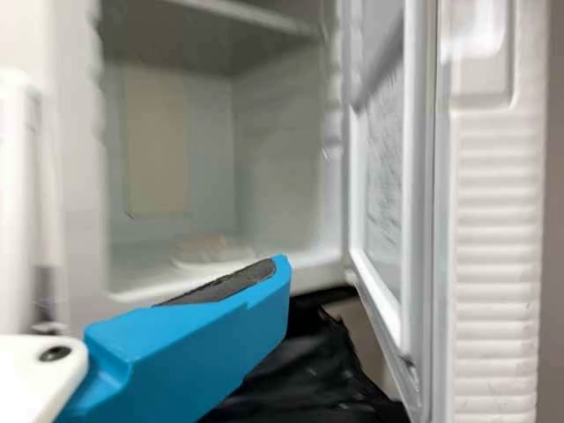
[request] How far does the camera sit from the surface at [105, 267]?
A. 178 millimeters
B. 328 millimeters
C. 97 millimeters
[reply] B.
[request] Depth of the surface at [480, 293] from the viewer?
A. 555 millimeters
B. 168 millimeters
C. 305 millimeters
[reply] B.
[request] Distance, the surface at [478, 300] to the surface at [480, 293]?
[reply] 3 millimeters
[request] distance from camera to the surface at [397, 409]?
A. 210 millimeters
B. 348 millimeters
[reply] B.
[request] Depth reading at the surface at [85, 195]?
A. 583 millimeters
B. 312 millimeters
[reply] B.
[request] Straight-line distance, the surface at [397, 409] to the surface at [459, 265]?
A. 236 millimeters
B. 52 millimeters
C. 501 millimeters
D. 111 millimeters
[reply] A.
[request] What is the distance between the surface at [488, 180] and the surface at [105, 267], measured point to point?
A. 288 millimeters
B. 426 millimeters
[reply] A.
